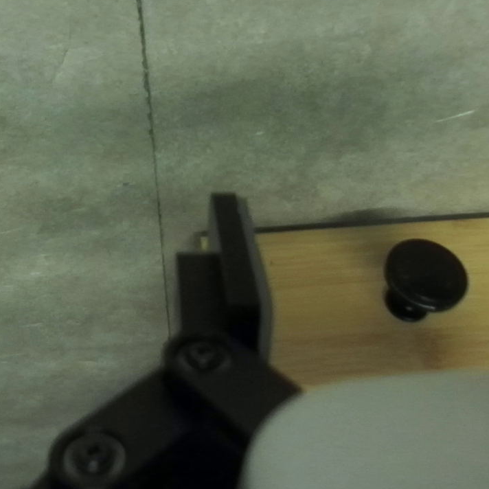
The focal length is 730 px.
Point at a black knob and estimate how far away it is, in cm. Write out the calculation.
Pixel: (422, 266)
Opposite edges: (386, 281), (467, 279)
Apparent span = √((467 − 386)² + (281 − 279)²) = 81 px
Actual span ≈ 3.1 cm
Distance from the camera = focal length × actual span ÷ apparent span = 730 × 3.1 ÷ 81 = 27.9 cm
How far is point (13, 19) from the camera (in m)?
0.208
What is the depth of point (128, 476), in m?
0.094
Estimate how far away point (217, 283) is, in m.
0.127
